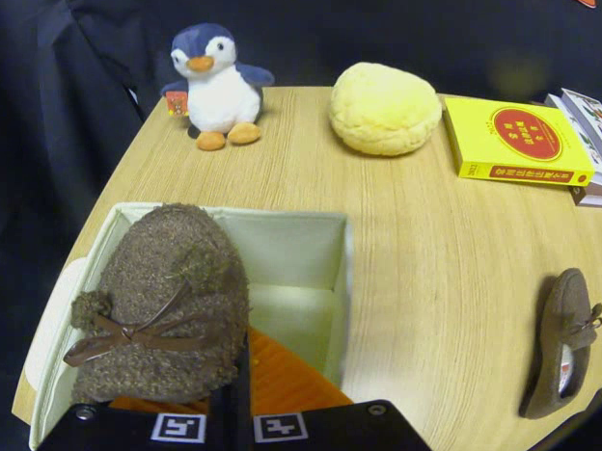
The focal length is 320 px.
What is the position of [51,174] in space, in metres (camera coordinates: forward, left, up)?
(0.671, 0.685, 0.154)

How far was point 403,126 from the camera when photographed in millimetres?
394

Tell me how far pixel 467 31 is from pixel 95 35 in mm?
891

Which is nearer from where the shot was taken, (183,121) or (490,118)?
(490,118)

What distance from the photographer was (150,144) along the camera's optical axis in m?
0.510

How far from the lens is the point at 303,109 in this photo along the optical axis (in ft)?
1.764

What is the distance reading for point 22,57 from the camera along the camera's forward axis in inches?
17.27

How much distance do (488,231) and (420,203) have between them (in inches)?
4.43

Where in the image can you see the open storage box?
(343,267)

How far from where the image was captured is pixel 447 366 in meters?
0.293

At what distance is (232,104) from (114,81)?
1.773ft

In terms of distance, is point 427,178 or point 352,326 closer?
point 352,326

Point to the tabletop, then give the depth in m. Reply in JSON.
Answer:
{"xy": [444, 267], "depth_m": 0.364}

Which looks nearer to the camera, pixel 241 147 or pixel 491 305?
pixel 491 305

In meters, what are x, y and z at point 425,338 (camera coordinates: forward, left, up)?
(0.316, -0.145, -0.144)

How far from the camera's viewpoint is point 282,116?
1.737 ft

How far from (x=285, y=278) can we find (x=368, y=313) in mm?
107

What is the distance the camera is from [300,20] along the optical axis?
0.523m

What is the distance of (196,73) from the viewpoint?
15.38 inches
